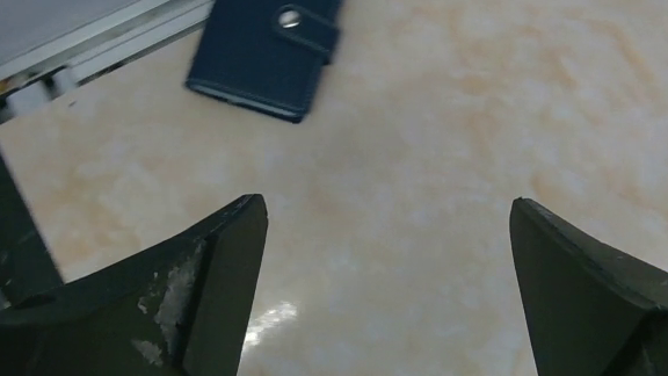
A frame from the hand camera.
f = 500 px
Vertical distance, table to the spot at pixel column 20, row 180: 0 centimeters
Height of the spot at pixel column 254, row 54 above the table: 2 centimeters
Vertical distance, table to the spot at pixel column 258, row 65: 2 centimeters
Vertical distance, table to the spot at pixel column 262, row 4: 2 centimeters
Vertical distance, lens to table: 30 centimeters
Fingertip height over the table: 15 centimeters
